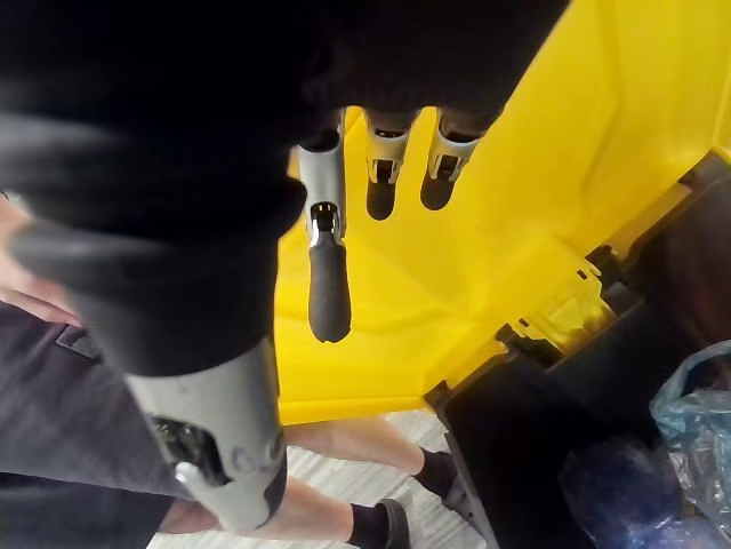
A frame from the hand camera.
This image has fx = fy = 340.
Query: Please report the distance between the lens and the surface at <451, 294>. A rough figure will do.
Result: 24 cm
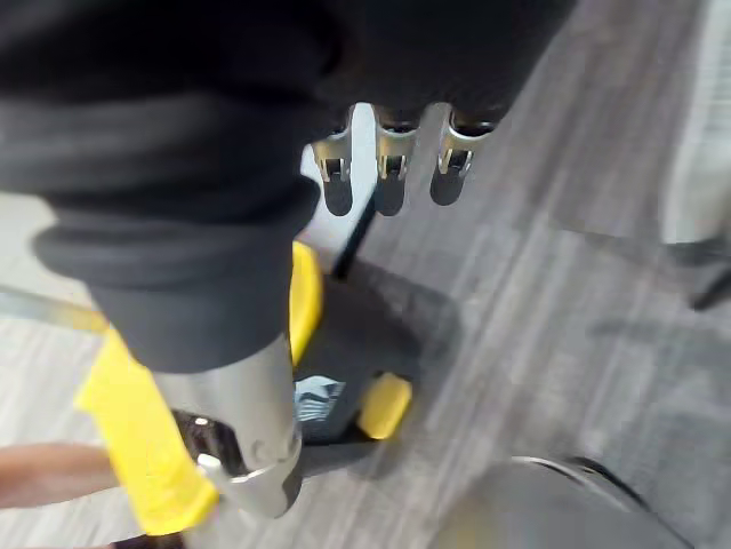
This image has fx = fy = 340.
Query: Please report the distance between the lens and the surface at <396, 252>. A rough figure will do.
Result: 82 cm
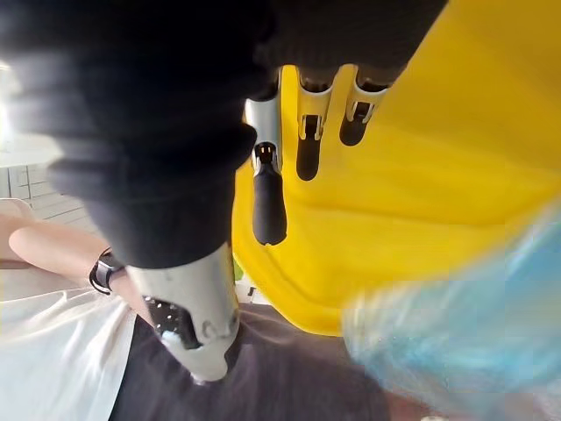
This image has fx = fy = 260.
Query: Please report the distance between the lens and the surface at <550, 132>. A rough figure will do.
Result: 18 cm
